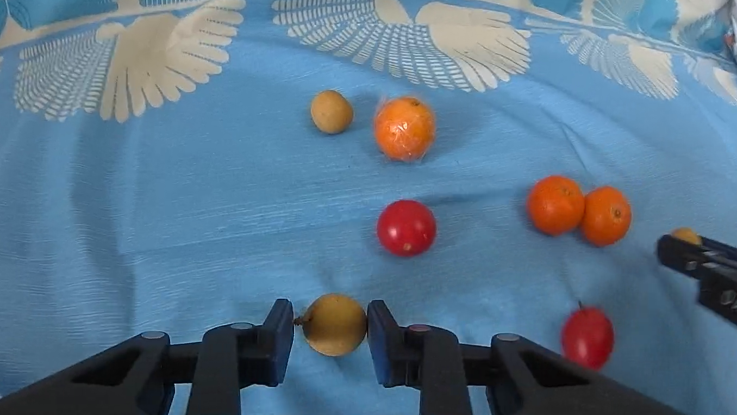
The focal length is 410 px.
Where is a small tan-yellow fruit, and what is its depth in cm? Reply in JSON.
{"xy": [334, 325], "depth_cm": 14.0}
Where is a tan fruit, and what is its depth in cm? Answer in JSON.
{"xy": [331, 110], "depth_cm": 24.8}
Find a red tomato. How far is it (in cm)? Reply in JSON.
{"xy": [406, 227], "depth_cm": 19.6}
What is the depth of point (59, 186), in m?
0.213
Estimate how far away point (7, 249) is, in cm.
18.5
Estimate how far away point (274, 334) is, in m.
0.107
